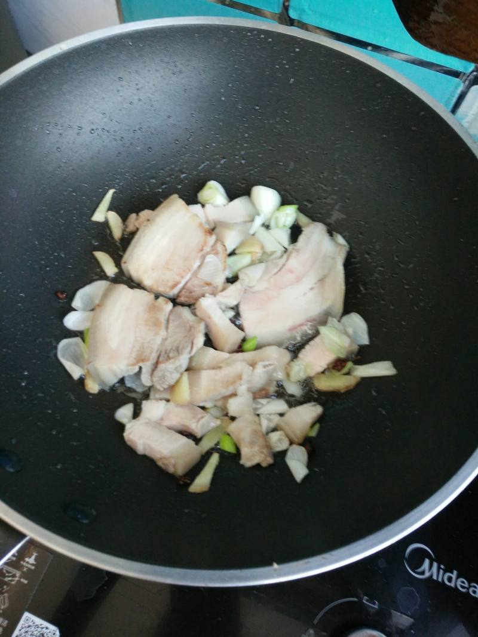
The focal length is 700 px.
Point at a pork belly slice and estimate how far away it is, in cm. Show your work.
Position in the image: (296, 291)
Edge pixels: (258, 344), (336, 243)
Apparent size = sqrt((336 - 258)^2 + (344 - 243)^2) = 128 px
Physical size: about 7.0 cm
Distance from the camera = focal length * physical size / apparent size = 700 * 7.0 / 128 = 38.3 cm
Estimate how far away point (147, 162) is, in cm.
41.0
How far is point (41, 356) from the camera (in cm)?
35.4
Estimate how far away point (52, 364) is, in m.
0.355
